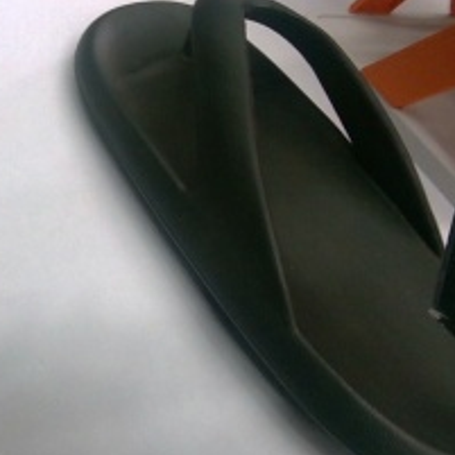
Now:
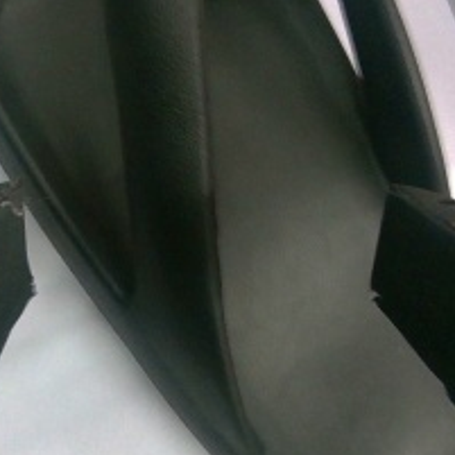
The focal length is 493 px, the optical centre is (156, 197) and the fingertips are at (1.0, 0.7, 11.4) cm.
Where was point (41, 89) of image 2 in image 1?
[140, 113]
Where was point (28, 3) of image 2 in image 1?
[133, 81]
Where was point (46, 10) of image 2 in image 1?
[146, 85]
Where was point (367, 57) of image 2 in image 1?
[353, 125]
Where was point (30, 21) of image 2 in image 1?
[134, 89]
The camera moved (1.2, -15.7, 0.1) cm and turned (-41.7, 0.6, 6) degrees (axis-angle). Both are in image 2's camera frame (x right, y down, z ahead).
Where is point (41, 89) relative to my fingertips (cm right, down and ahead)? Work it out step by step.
Match in image 1: (140, 113)
Lens distortion: small
Corrected for the turn = (140, 113) rotated by (41.7, -0.6, -6) degrees = (83, -414)
Disparity in y = -414 - 89 = -503 px
Pixels from centre = -414 - 197 = -611 px
Depth = (focal length * move down - pixels from centre * move ahead) / disparity = (493 * (-15.7) - (-611) * 0.1) / (-503) = (-7740.1 - (-61.1)) / (-503) = -7679 / (-503) = 15.3 cm
Right of the camera = (x - centre x) * depth / focal length = (41 - 156) * 15.3 / 493 = -3.6 cm
Down from the camera = (y - centre y) * depth / focal length = (89 - 197) * 15.3 / 493 = -3.4 cm
Offset = (right, down, depth) - fingertips = (-3.6, -3.4, 15.3) - (1.0, 0.7, 11.4) = (-4.6, -4.1, 3.9) cm
If I closed now, would that point be between the fingertips? no
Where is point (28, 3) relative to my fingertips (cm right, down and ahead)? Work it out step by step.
Match in image 1: (133, 81)
Lens distortion: small
Corrected for the turn = (133, 81) rotated by (41.7, -0.6, -6) degrees = (61, -497)
Disparity in y = -497 - 3 = -500 px
Pixels from centre = -497 - 197 = -694 px
Depth = (focal length * move down - pixels from centre * move ahead) / disparity = (493 * (-15.7) - (-694) * 0.1) / (-500) = (-7740.1 - (-69.4)) / (-500) = -7670.7 / (-500) = 15.3 cm
Right of the camera = (x - centre x) * depth / focal length = (28 - 156) * 15.3 / 493 = -4.0 cm
Down from the camera = (y - centre y) * depth / focal length = (3 - 197) * 15.3 / 493 = -6.0 cm
Offset = (right, down, depth) - fingertips = (-4.0, -6.0, 15.3) - (1.0, 0.7, 11.4) = (-5.0, -6.7, 3.9) cm
If I closed now, would that point be between the fingertips? no
